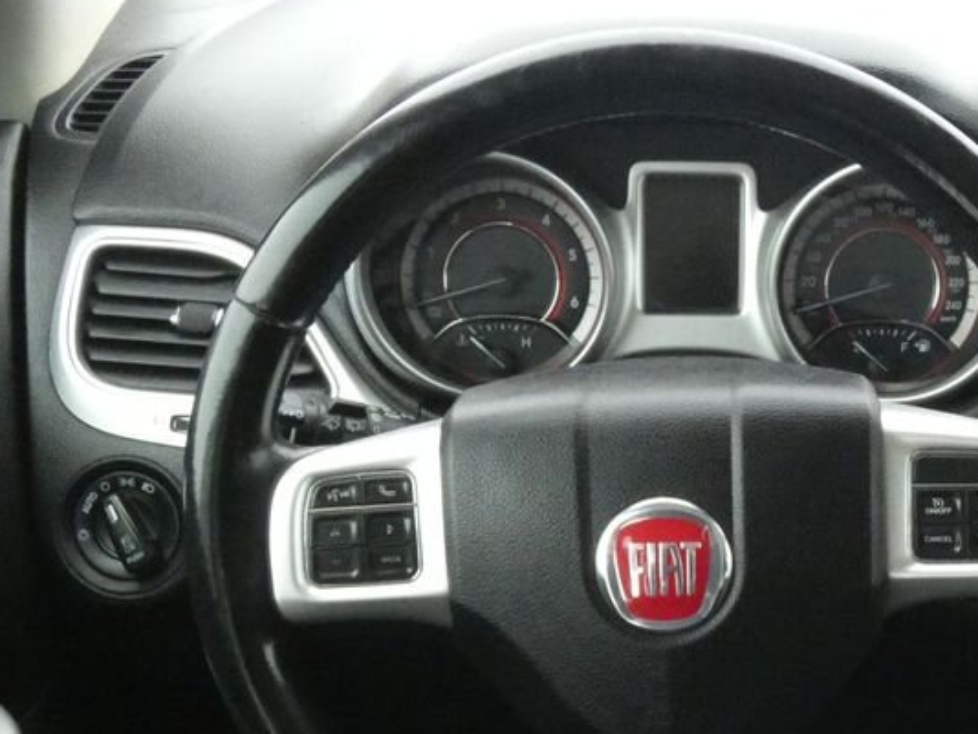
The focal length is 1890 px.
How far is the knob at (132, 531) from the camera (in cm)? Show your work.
Endpoints: (125, 463), (125, 585)
Physical span ≈ 6.1 cm
Span in pixels = 585 - 463 = 122 px
Depth = focal length × physical span / span in pixels = 1890 × 6.1 / 122 = 94.5 cm
